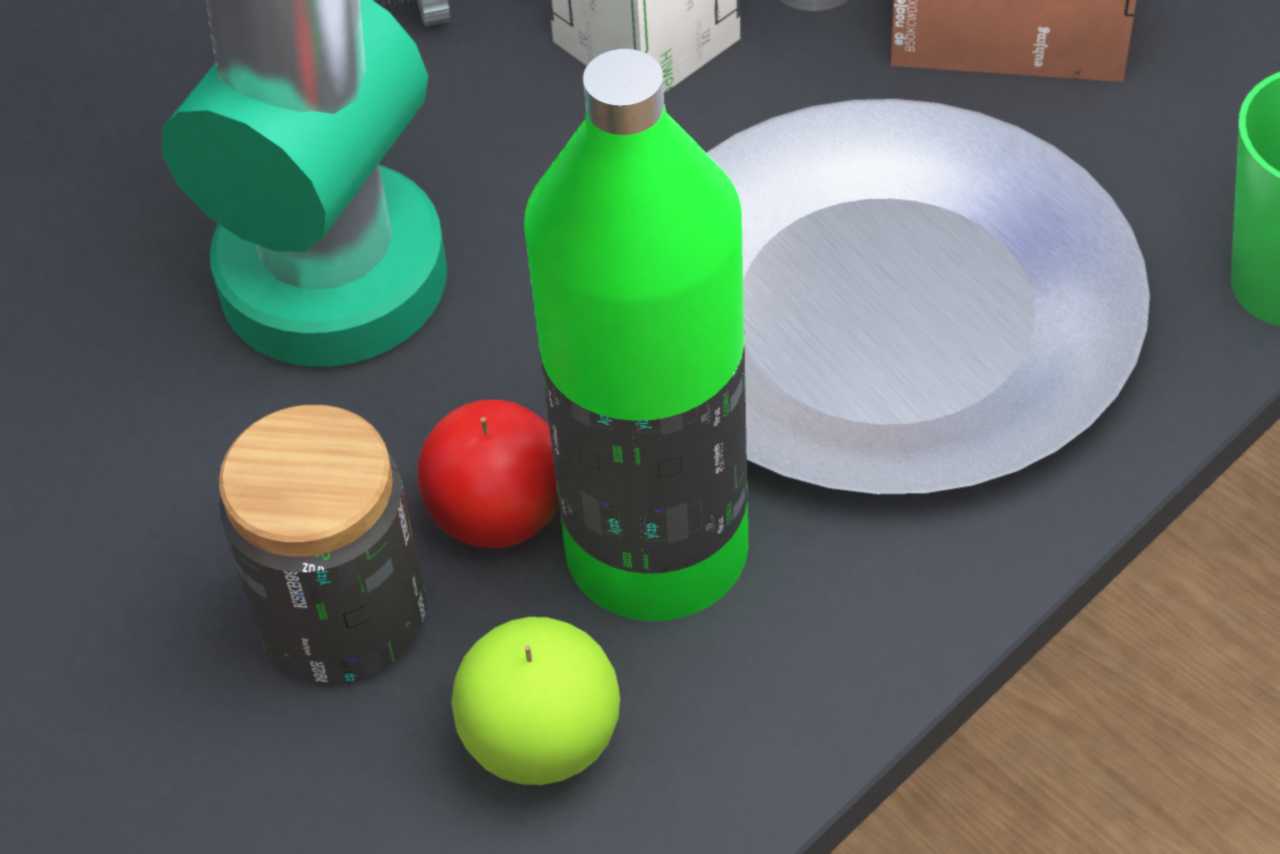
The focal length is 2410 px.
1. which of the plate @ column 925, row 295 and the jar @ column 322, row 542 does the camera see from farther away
The plate sits farther back.
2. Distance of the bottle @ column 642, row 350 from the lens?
Estimated at 38.3 inches.
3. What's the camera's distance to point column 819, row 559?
It's about 45.2 inches away.
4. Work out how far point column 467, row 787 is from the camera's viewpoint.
Estimated at 42.6 inches.
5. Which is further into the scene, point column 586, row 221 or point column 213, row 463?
It's point column 213, row 463.
